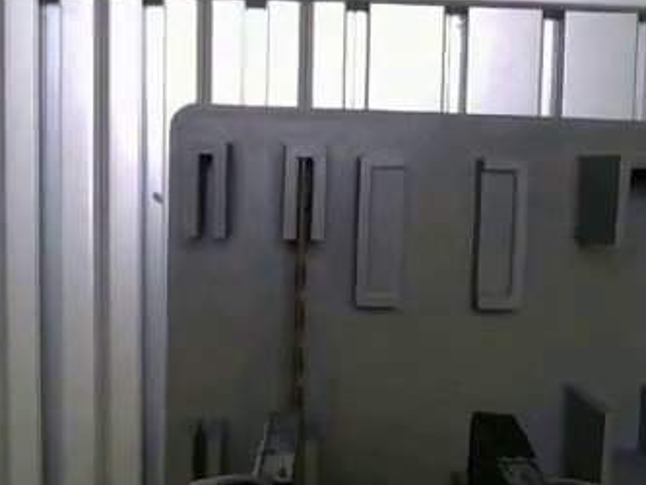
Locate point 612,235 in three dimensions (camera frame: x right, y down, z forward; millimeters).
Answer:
(103, -2, 271)

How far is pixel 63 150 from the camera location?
299 mm

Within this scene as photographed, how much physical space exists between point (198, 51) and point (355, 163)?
7.6 centimetres

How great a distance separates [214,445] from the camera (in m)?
0.296

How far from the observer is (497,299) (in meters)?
0.296

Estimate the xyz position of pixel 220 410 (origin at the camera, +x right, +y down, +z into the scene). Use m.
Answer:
(-0.040, 0.066, 0.303)

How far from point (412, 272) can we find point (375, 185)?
1.50 inches

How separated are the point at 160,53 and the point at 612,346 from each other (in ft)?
0.705

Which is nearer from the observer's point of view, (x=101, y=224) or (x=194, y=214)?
(x=194, y=214)

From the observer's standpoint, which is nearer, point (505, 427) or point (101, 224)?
point (505, 427)

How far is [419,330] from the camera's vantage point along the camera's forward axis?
0.997 feet

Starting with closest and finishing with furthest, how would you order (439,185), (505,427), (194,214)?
1. (505,427)
2. (194,214)
3. (439,185)

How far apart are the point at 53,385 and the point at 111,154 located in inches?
3.75

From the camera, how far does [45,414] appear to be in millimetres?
308

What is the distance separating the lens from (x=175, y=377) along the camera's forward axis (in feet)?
0.989

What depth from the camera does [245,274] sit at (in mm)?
298

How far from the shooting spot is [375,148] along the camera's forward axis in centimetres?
29.5

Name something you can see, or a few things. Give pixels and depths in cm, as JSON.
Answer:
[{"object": "ram", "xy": [297, 319], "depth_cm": 30.0}]
